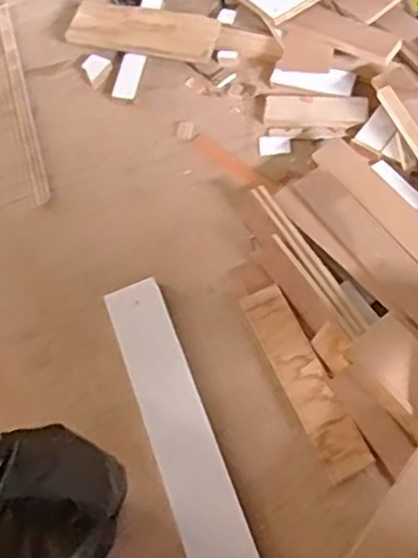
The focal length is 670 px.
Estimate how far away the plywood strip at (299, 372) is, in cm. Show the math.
Edges: (255, 291), (356, 475)
Actual size ≈ 23.6 cm
Size in the image = √((356 − 255)² + (475 − 291)²) = 210 px
Depth = focal length × actual size / size in the image = 670 × 23.6 / 210 = 75.3 cm
